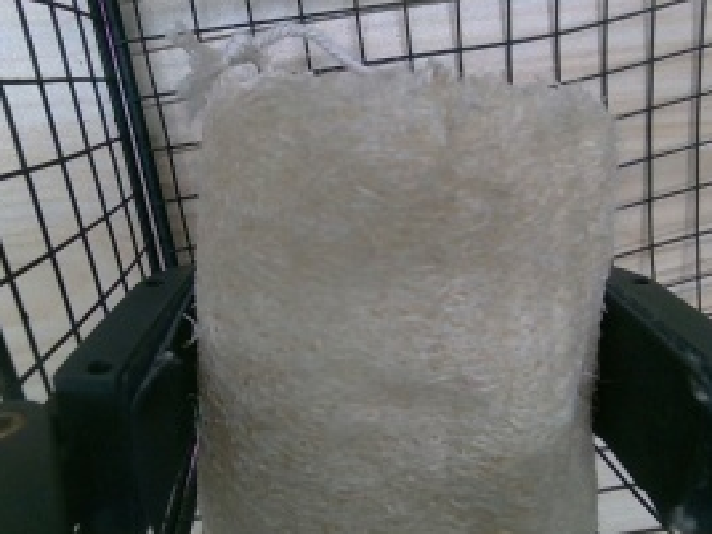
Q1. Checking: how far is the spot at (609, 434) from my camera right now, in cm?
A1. The spot at (609, 434) sits about 8.7 cm away.

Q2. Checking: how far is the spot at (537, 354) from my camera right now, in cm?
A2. The spot at (537, 354) sits about 7.3 cm away.

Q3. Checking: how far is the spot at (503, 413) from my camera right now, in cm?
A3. The spot at (503, 413) sits about 7.3 cm away.

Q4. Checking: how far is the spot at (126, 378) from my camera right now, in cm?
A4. The spot at (126, 378) sits about 6.6 cm away.

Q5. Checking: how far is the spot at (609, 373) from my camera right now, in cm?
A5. The spot at (609, 373) sits about 8.7 cm away.

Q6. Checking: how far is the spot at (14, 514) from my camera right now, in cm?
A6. The spot at (14, 514) sits about 5.1 cm away.

